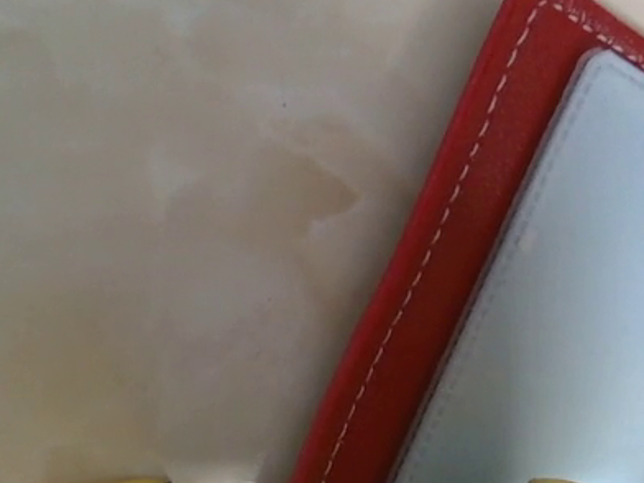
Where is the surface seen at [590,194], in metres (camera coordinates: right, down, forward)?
(0.039, -0.007, 0.092)

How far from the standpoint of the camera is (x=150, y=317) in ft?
0.28

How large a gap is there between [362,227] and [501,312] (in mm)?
24

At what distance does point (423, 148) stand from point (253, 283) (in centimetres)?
2.9

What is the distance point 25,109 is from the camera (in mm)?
75

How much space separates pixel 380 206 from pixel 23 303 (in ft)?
0.15

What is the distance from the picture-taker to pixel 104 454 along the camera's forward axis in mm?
87

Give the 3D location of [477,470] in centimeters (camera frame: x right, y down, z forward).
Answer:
(2.4, 3.6, 9.8)

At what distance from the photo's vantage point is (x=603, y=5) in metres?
0.09

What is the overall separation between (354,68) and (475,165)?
0.02 meters

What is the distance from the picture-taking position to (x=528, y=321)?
9.4 cm

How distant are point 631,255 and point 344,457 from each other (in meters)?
0.05

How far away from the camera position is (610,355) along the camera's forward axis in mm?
99

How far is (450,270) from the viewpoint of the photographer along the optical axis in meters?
0.09

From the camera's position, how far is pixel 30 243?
7.9 cm

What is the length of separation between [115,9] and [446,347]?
62mm

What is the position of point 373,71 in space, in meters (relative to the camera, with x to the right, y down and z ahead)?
(0.007, -0.022, 0.084)

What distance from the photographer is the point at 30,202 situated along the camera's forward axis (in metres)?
0.08
